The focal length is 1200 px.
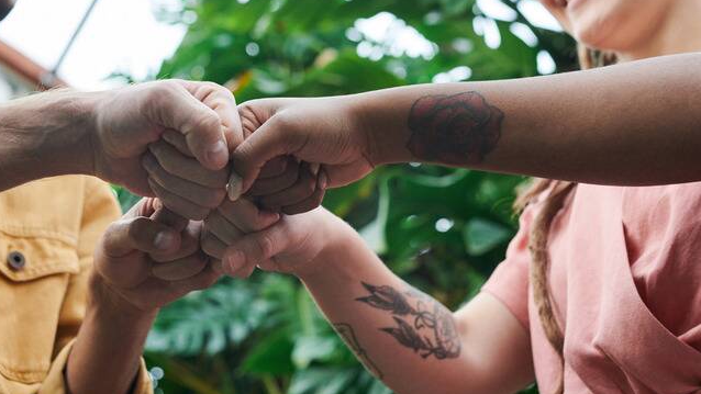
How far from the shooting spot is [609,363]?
1.31 meters

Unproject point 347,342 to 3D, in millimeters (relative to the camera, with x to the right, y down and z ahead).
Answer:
(-4, 199, 1643)

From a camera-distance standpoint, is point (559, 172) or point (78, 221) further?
point (78, 221)

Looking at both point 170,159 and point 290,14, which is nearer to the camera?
point 170,159

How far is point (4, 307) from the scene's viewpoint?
1.59 metres

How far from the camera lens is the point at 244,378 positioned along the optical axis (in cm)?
386

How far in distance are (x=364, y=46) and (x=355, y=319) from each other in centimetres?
255

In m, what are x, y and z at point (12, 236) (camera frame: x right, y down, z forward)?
(-0.47, 0.06, 1.66)

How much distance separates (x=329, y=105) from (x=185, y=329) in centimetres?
240

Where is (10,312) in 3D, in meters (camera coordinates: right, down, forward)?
(-0.46, 0.16, 1.60)

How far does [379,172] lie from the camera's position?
2990 mm

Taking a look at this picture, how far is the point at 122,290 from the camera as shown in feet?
4.85

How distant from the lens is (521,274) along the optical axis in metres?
1.66

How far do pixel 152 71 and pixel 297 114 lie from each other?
328 cm

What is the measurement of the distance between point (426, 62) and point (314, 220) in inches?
76.1

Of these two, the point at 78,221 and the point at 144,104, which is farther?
the point at 78,221

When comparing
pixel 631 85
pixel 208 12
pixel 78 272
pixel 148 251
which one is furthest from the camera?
pixel 208 12

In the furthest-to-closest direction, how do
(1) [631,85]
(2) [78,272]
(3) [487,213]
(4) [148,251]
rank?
(3) [487,213] → (2) [78,272] → (4) [148,251] → (1) [631,85]

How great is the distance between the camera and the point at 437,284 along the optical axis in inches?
131

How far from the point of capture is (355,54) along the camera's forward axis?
289 cm

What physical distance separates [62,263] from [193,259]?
0.28 metres

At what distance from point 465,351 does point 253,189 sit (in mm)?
388

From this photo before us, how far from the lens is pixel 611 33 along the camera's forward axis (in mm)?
1649
